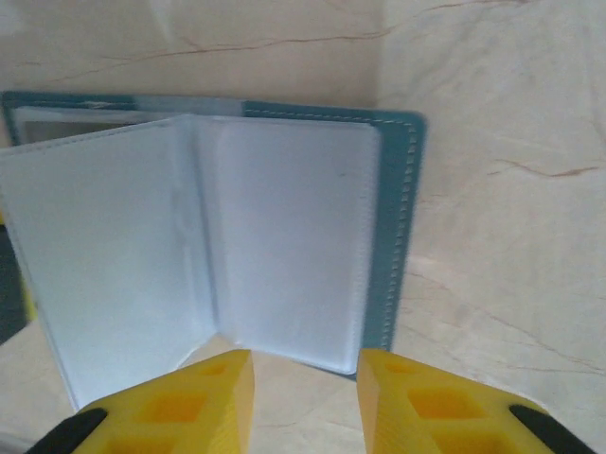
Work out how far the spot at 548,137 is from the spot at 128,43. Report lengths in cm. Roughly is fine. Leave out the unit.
14
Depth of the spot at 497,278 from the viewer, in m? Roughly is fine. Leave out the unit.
0.14
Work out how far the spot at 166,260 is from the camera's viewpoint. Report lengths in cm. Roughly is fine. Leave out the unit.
13
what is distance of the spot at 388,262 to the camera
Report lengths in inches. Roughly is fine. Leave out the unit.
6
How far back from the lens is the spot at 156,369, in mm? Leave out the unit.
137
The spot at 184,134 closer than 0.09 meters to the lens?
No
